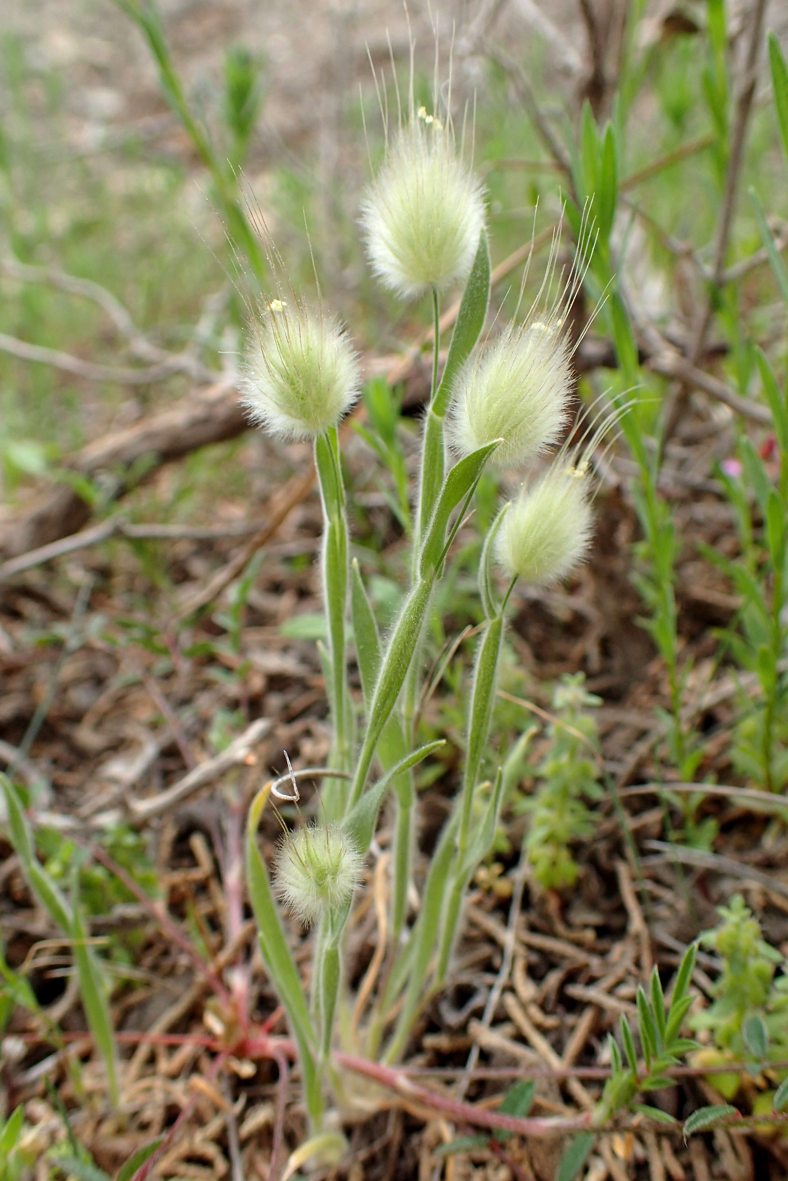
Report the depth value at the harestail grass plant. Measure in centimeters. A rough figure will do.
15 centimetres

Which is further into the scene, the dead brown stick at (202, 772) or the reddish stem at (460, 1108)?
the dead brown stick

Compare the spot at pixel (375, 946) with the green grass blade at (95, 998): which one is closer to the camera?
the green grass blade at (95, 998)

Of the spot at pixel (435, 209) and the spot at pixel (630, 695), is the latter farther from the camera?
yes

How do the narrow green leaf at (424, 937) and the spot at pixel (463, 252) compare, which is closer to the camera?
the spot at pixel (463, 252)

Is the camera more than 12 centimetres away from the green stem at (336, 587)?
yes

